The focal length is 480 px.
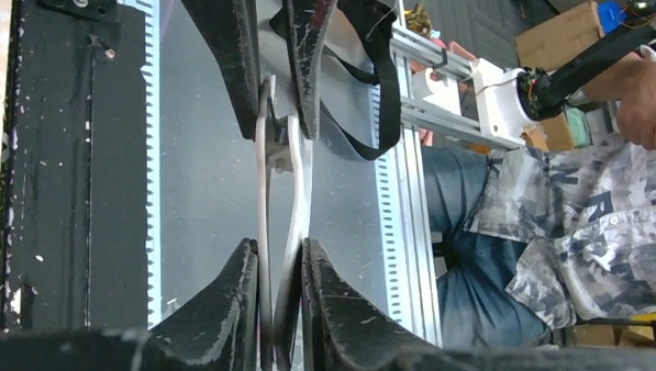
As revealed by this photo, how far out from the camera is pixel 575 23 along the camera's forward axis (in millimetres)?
3353

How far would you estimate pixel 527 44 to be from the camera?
3.577 m

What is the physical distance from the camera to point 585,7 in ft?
10.858

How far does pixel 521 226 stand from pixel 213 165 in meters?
0.761

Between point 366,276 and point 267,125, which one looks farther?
point 366,276

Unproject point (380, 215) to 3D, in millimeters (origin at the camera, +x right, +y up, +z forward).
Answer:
(73, -43, 691)

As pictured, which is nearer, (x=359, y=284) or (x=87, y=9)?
(x=87, y=9)

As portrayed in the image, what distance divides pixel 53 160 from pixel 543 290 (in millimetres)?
971

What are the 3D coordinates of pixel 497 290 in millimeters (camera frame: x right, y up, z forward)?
(350, -219, 1024)

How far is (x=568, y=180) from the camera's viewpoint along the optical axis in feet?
3.441

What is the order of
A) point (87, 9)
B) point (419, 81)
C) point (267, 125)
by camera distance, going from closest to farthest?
point (267, 125) → point (87, 9) → point (419, 81)

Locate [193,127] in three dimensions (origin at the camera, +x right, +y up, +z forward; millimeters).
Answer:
(-141, 60, 486)

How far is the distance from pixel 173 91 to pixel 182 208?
12.1 centimetres

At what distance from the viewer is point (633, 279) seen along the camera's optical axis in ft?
3.309

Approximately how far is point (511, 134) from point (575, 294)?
374mm

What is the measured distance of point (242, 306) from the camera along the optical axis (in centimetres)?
9.8

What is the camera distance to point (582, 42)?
10.785 feet

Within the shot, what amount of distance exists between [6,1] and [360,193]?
462mm

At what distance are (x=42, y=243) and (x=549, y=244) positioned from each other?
37.37 inches

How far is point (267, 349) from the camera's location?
4.60 inches

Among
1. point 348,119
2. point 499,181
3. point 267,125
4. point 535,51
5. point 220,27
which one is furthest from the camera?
point 535,51

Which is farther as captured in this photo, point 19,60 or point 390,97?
point 390,97

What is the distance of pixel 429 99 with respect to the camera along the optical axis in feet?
2.726
